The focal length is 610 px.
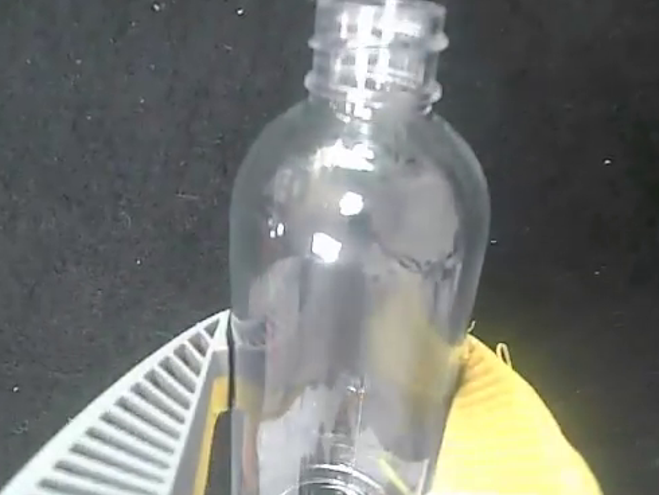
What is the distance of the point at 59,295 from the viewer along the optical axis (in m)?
0.163

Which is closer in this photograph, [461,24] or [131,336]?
[461,24]

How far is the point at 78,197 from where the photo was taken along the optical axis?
0.153 m

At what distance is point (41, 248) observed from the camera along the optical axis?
0.522 ft

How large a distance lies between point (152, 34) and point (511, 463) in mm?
115

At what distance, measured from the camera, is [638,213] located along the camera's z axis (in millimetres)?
146

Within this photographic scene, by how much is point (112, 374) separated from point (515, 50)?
0.134 meters

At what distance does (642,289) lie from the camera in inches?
5.98

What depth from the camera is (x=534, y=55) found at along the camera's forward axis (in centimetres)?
13.5

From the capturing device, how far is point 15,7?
139 mm

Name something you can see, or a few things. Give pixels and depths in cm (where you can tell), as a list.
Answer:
- black table [55,131]: 14.8 cm
- bottle [358,267]

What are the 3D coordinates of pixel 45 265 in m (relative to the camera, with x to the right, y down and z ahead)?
(-0.076, 0.005, 0.161)

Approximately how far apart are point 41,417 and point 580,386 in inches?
5.96

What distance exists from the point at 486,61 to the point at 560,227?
1.71 inches

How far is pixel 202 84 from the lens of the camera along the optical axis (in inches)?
5.58

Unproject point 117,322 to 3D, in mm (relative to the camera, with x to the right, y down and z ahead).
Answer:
(-58, 20, 165)
